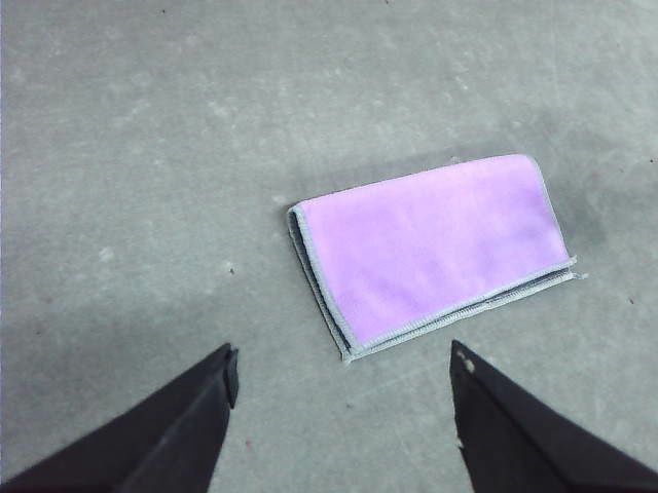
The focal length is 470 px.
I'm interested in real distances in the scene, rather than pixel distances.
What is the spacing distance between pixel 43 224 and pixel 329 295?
193 mm

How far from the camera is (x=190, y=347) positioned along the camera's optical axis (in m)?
0.300

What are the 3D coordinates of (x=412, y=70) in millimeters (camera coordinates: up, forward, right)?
(175, 467, 70)

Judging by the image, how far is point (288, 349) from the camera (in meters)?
0.318

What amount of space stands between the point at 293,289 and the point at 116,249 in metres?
0.121

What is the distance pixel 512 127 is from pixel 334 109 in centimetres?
19.0

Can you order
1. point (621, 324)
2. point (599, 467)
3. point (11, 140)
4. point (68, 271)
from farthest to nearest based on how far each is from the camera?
1. point (621, 324)
2. point (11, 140)
3. point (68, 271)
4. point (599, 467)

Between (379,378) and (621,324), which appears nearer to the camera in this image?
(379,378)

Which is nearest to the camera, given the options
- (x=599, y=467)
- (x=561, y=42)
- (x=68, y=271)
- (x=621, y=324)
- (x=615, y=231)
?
(x=599, y=467)

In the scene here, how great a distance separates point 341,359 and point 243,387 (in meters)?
0.069

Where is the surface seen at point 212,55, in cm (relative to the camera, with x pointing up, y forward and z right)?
(16.2, 40.1, -11.1)

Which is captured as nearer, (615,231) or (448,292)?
(448,292)

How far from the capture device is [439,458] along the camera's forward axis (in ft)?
1.043

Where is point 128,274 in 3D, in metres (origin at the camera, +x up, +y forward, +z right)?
(-0.019, 0.308, -0.140)

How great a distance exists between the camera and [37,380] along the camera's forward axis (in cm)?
26.9

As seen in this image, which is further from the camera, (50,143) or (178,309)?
(50,143)

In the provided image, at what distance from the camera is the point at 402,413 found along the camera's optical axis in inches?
12.73

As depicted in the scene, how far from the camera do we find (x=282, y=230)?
1.159ft

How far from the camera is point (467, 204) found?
0.401 meters

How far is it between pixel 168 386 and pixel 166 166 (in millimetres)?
277

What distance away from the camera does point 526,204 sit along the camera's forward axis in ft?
1.401

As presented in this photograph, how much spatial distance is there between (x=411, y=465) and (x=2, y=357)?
25.8cm

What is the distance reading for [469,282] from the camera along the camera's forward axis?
0.377m
